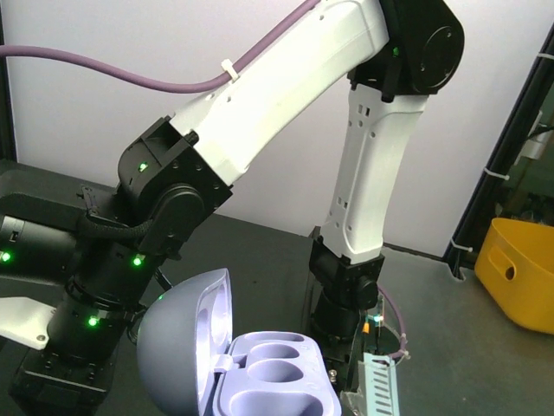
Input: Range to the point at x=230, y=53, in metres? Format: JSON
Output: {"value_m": 0.716}
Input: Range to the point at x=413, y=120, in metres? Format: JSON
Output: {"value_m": 0.371}
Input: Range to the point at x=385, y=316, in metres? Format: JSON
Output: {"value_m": 0.606}
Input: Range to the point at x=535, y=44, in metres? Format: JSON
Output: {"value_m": 0.629}
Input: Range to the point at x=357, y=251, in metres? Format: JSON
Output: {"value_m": 0.434}
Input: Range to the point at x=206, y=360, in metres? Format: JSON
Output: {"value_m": 0.088}
